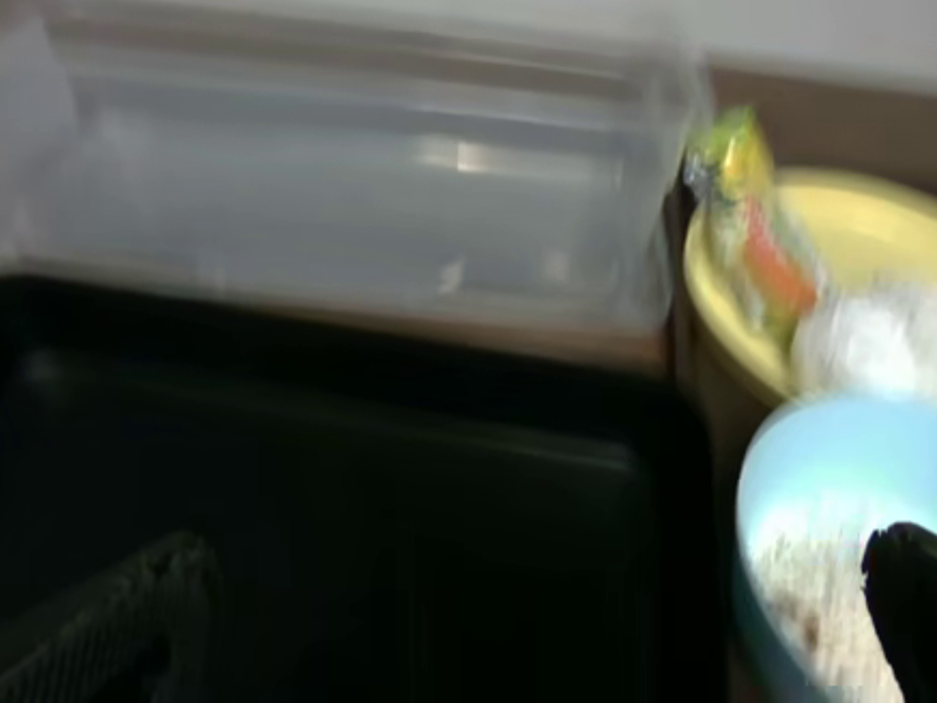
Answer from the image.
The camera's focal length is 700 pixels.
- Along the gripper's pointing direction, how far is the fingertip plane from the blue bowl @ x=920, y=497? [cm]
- 13.4 cm
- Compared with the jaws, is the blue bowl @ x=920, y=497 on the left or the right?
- right
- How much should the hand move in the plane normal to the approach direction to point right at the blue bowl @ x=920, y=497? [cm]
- 14.4 cm to the right, 10.3 cm down
